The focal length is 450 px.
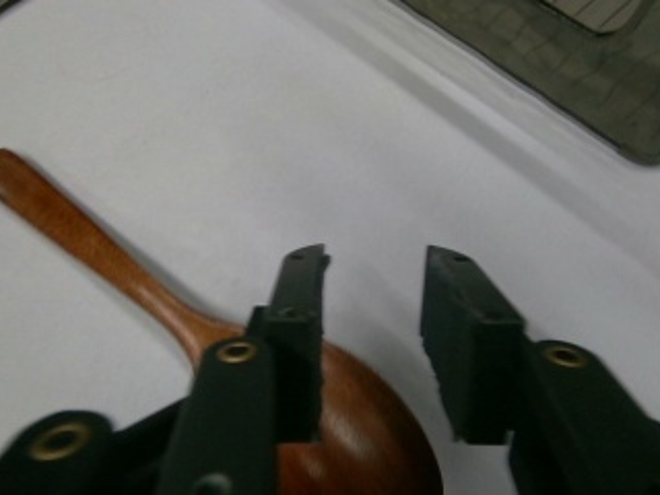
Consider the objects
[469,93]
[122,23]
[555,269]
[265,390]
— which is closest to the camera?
[265,390]

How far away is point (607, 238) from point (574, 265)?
0.015 meters

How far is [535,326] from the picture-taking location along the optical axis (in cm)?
12.8

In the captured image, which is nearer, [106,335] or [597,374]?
[597,374]

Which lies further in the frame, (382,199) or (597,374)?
(382,199)

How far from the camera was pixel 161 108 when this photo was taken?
0.558ft

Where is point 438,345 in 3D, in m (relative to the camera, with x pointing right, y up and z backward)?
(0.022, -0.020, -0.089)

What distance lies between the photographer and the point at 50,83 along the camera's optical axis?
180 mm

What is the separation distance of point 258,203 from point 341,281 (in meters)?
0.039

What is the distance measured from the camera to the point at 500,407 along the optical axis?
74 mm

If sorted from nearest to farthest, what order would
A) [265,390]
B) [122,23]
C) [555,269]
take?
1. [265,390]
2. [555,269]
3. [122,23]

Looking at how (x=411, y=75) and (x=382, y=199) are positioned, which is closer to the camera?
(x=382, y=199)

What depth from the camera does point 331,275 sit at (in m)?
0.138

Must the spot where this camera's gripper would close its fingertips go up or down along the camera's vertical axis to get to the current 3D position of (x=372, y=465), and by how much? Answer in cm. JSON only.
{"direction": "down", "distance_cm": 3.8}

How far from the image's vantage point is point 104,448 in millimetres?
54

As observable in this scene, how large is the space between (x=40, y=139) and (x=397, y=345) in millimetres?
151

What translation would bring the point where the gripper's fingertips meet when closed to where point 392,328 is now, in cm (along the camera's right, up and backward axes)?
(0.9, -1.7, -1.7)

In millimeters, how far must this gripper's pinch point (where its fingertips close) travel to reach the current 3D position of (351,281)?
24

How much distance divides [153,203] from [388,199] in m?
0.080

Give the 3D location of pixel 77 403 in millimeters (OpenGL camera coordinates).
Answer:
(-72, -45, -128)

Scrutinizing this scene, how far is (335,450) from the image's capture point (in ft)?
0.309

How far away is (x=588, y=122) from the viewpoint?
152 mm

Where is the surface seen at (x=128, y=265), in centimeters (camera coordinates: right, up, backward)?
(-6.4, -0.6, -14.1)

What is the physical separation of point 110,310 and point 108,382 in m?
0.022

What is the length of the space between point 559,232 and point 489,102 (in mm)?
55

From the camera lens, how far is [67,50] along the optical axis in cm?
18.6

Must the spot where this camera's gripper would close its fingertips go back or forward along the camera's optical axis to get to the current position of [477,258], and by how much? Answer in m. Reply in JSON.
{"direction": "forward", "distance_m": 0.025}
